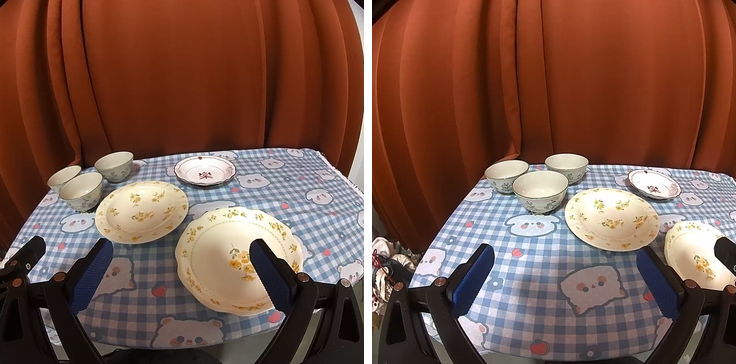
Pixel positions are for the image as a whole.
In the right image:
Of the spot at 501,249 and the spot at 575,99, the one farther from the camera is the spot at 575,99.
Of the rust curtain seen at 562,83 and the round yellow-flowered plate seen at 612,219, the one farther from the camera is the rust curtain.
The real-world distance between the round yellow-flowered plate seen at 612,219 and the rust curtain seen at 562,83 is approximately 42.5 centimetres.
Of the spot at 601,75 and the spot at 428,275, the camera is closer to the spot at 428,275.
